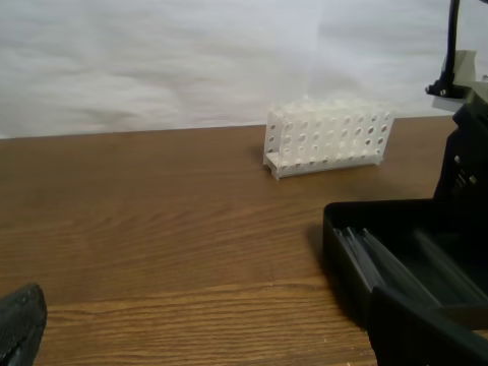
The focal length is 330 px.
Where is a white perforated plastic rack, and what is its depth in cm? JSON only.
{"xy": [326, 135], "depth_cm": 46.3}
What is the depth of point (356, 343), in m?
0.26
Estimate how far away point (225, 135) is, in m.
0.61
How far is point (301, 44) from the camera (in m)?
0.57
